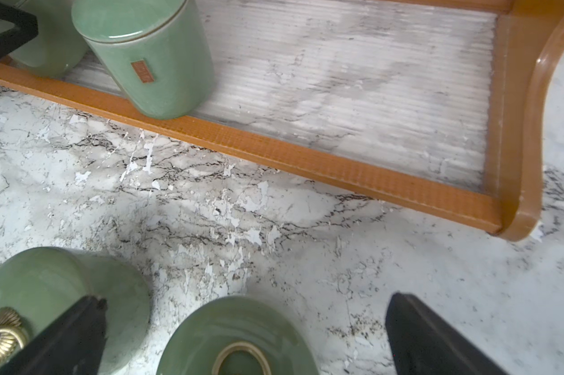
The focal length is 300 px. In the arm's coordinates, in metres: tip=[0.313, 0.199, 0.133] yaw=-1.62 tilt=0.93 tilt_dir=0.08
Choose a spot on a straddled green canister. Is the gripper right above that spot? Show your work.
Straddled green canister: at (135, 17)
Spot straight below the gripper: (268, 312)
Error right in the image ≈ -0.070 m
Error up in the image ≈ 0.144 m
Image right, in the arm's axes = (cos(yaw), sin(yaw)) = (cos(-1.62), sin(-1.62)) = (-0.049, -0.999)
Image up, in the arm's axes = (-sin(yaw), cos(yaw)) = (0.999, -0.049)
Move = error right × image right + error up × image up = -0.070 × (-0.049, -0.999) + 0.144 × (0.999, -0.049) = (0.147, 0.063) m
Goal = tip + move = (0.313, 0.199) + (0.147, 0.063) = (0.460, 0.262) m
Length of the move = √(0.147² + 0.063²) = 0.160 m
Lined up (within 0.02 m)? 0.160 ≥ 0.02, so no
